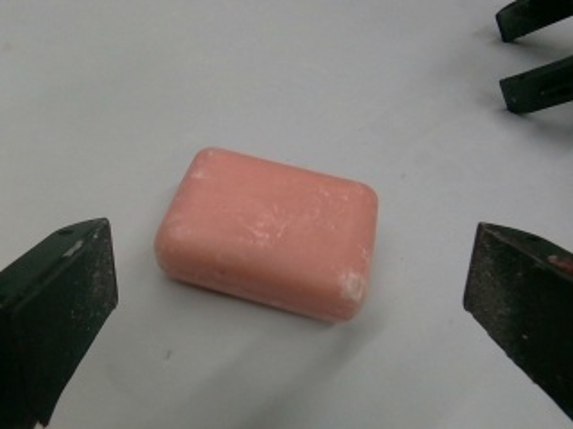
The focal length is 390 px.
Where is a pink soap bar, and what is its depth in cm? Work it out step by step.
Pixel: (265, 236)
Endpoints: (168, 208), (372, 259)
Apparent size = √((372 - 168)² + (259 - 208)²) = 210 px
Real size ≈ 7.4 cm
Distance = focal length × real size / apparent size = 390 × 7.4 / 210 = 13.7 cm
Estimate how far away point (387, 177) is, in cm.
19.4
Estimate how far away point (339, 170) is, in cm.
19.5
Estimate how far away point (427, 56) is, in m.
0.26
